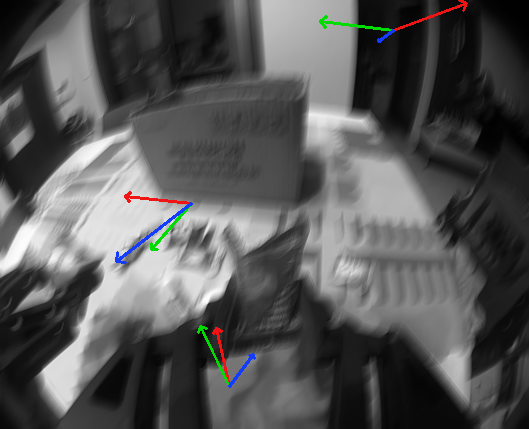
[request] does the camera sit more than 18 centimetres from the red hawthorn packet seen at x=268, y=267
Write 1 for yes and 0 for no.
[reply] 0
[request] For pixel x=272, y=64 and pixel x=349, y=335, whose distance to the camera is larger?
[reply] Pixel x=272, y=64.
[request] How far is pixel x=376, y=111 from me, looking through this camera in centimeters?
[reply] 263.8 centimetres.
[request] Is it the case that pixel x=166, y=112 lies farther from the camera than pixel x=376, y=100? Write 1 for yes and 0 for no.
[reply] 0
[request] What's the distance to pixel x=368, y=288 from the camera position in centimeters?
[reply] 18.7 centimetres.
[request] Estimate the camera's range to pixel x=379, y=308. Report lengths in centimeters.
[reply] 17.7 centimetres.
